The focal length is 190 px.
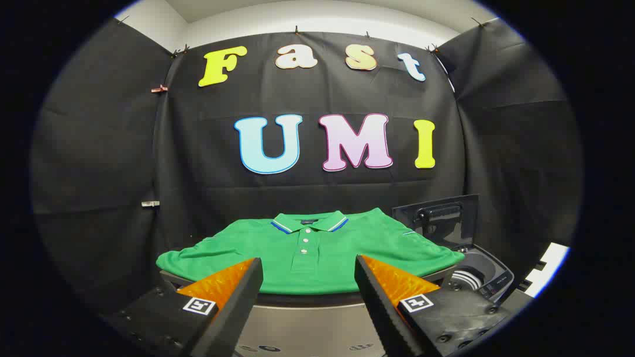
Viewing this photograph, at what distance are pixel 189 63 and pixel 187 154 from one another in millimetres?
746

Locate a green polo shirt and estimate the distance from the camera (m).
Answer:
[310, 249], 0.272 m

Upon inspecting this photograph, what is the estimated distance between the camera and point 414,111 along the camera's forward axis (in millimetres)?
961

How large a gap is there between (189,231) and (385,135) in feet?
3.979

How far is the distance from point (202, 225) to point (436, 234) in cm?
105.9

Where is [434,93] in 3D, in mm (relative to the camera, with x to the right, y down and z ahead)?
(780, -639, 969)

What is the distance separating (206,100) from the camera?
84.6 centimetres

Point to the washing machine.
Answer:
[480, 271]

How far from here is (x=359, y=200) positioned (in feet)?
3.071

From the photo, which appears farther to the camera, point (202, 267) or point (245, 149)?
point (245, 149)

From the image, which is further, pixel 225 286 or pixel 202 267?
pixel 202 267

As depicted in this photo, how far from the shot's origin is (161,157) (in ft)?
2.530

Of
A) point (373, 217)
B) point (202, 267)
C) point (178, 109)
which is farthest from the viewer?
point (178, 109)

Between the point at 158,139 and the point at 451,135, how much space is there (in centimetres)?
173.1

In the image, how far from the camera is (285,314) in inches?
6.60

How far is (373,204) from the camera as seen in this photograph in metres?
0.941

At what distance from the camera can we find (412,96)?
96.1 centimetres

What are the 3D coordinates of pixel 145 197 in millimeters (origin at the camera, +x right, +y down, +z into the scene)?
(-887, 109, 690)

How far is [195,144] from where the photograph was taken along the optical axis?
2.763 feet
